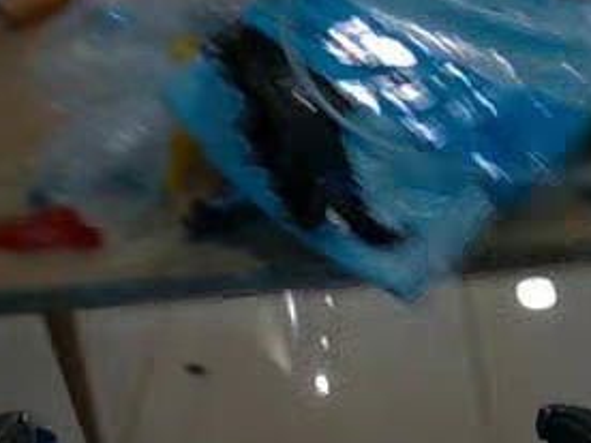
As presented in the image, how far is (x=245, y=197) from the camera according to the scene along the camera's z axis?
38.5 cm

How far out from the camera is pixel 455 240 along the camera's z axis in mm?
330

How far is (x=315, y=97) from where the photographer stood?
369mm

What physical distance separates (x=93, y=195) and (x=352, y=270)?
15.7cm

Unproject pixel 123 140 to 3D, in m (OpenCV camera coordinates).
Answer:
(-0.087, -0.041, 0.438)

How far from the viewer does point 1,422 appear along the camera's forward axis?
0.319ft

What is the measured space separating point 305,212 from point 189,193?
0.294 feet

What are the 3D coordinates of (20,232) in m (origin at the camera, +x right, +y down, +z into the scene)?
(-0.137, 0.005, 0.426)

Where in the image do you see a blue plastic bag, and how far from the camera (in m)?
(414, 86), 0.377 m

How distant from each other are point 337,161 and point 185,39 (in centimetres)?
15.7

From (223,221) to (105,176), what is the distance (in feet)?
0.253

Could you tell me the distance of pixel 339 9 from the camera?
16.29 inches

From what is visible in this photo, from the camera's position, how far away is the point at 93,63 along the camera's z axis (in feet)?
1.528

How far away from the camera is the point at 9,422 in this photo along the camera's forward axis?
98mm

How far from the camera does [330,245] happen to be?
1.115ft
